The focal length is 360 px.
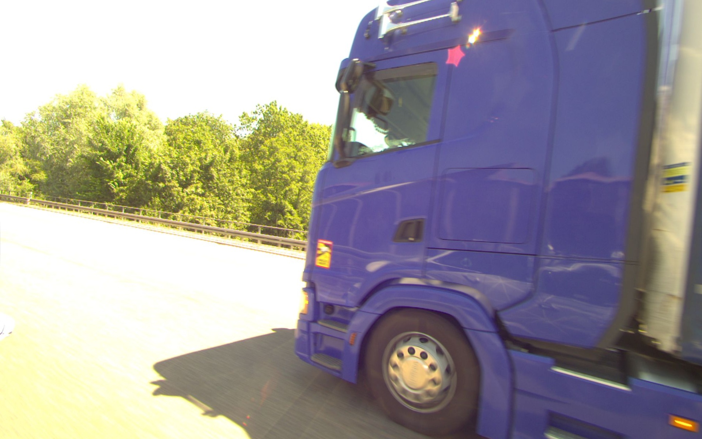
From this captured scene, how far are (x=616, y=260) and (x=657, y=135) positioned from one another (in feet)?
2.46

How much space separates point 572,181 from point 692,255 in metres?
0.73

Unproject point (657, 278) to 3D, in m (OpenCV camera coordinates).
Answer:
(1.80, 0.28, 2.13)

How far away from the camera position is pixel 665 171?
2128 millimetres

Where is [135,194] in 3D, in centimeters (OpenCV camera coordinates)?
(-1866, -286, 3106)

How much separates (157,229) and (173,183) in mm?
5672

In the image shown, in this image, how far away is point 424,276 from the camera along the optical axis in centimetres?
285

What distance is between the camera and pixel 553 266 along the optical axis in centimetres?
238

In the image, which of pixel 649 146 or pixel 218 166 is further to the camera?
pixel 218 166

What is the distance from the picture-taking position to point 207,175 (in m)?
31.7

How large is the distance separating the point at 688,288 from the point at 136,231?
2494 centimetres

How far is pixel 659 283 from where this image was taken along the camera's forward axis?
2.10 metres

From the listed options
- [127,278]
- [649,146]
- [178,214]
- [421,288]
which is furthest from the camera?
[178,214]

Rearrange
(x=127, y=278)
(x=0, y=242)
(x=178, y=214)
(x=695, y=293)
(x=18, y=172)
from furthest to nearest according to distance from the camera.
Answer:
(x=18, y=172)
(x=178, y=214)
(x=0, y=242)
(x=127, y=278)
(x=695, y=293)

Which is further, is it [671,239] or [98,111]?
[98,111]

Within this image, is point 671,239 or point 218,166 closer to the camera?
point 671,239

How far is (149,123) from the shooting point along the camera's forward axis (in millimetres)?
40316

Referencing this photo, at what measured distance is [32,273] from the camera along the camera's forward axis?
270 inches

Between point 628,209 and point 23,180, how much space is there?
266ft

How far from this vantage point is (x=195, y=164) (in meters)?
30.3

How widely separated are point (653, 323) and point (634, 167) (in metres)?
0.90

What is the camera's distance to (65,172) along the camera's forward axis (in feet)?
125

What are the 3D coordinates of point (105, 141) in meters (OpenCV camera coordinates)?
(-23.00, -7.86, 33.62)
